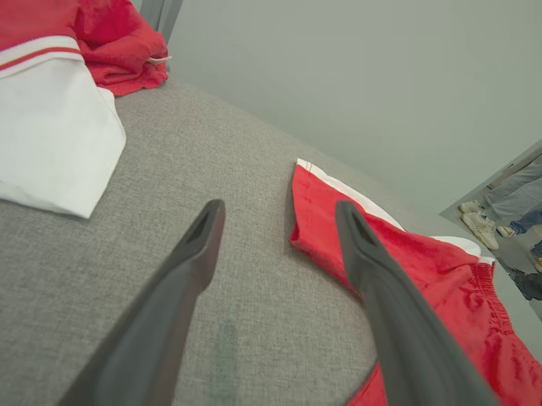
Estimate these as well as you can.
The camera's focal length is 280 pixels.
What is the distance between the camera and point x=38, y=329?

Roughly 106 millimetres

What is the depth value of point x=401, y=186?

Roughly 807 millimetres

Quick one: point x=363, y=168 or point x=74, y=304, which is farther out from the camera?

Point x=363, y=168

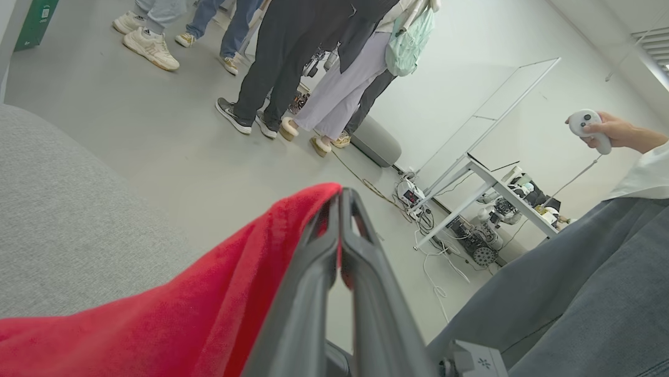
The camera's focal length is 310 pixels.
What is the distance between the camera and point x=225, y=68?

Roughly 2152 millimetres

What is the depth value of point x=608, y=68?

Roughly 2756 millimetres

Quick one: point x=47, y=308 or point x=566, y=170, which is farther out from the camera?

Point x=566, y=170

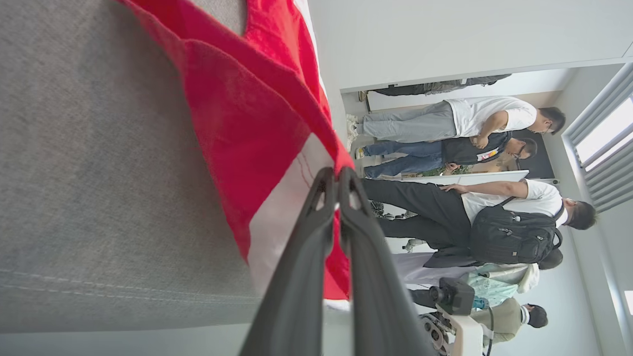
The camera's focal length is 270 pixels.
What is the distance between the camera and point x=619, y=194?

Roughly 2250 millimetres

What is the depth value of point x=605, y=105?

Roughly 2366 millimetres

Quick one: point x=621, y=0 or point x=202, y=298, which is farther out from the camera?

Point x=621, y=0

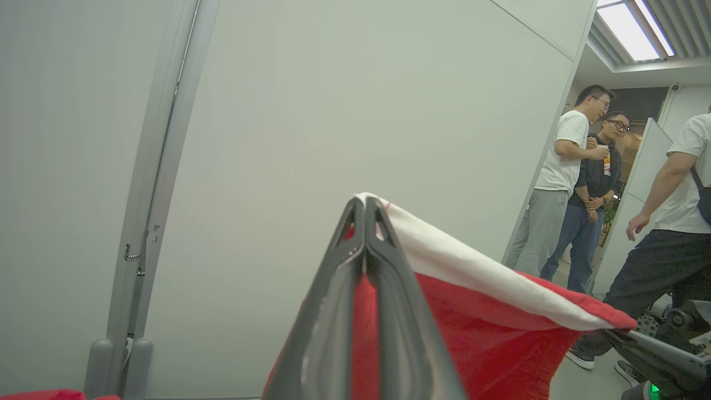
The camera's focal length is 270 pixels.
What is the distance between the camera and point x=251, y=230?

Roughly 572 millimetres

What is the depth value of point x=236, y=64?

Roughly 496 millimetres

Quick one: point x=400, y=309 or point x=640, y=300, which is farther out from the camera?

Point x=640, y=300

